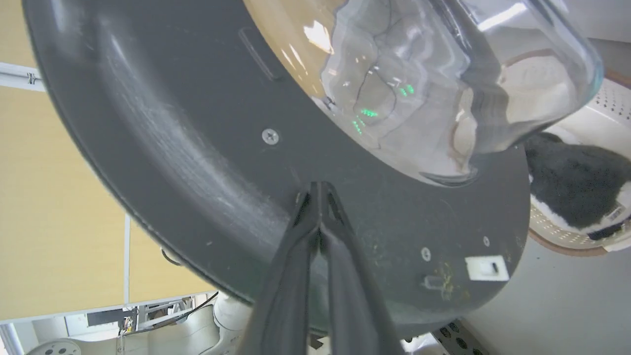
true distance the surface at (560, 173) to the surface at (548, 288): 25.5 cm
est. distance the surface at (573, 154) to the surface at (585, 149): 2.2 cm
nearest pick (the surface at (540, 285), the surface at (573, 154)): the surface at (573, 154)
